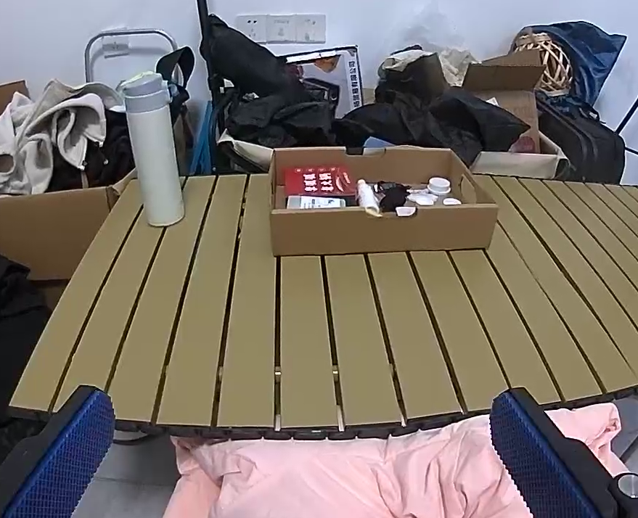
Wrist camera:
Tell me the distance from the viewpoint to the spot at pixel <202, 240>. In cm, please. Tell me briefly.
Close to 61.5 centimetres.
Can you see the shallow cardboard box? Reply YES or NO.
YES
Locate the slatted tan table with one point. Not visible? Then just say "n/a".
<377, 329>
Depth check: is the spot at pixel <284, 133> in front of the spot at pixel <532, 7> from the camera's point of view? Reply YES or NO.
YES
